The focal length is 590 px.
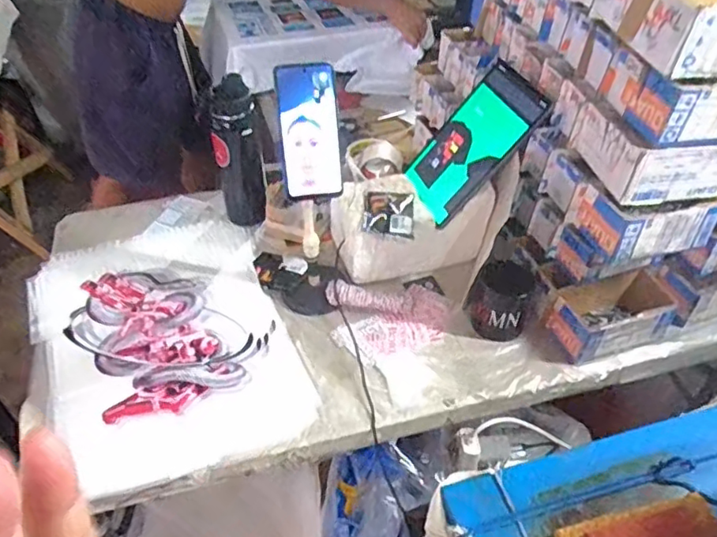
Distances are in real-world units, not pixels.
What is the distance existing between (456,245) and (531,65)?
31.6 cm

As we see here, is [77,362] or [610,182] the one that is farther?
[77,362]

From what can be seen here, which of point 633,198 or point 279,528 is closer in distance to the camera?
point 633,198

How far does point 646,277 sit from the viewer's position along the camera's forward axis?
2.988ft

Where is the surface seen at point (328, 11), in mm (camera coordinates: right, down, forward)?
(-88, -763, 1739)

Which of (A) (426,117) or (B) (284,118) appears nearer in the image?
(B) (284,118)

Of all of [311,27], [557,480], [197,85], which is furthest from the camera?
[197,85]

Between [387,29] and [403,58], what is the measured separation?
8.6cm

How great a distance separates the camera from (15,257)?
239.7 centimetres

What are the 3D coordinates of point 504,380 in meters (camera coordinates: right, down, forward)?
(0.211, 0.162, 0.847)

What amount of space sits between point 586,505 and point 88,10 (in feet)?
5.163

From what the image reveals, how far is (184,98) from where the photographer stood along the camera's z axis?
1.781 meters

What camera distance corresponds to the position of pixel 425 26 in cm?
159.3

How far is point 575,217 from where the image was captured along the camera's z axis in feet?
2.726

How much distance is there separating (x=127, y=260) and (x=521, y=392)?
715 millimetres

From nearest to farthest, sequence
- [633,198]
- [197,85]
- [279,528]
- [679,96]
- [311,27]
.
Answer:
[679,96], [633,198], [279,528], [311,27], [197,85]

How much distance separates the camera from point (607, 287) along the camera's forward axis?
91.3 centimetres

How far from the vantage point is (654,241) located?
77.2 cm

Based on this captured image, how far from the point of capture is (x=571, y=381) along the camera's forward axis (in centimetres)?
85.8

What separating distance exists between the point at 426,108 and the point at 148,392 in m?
0.776

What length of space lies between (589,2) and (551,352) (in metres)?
0.490

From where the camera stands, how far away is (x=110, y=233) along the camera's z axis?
1.090m

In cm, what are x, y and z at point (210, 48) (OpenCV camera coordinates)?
(-47.4, -70.4, 187.6)
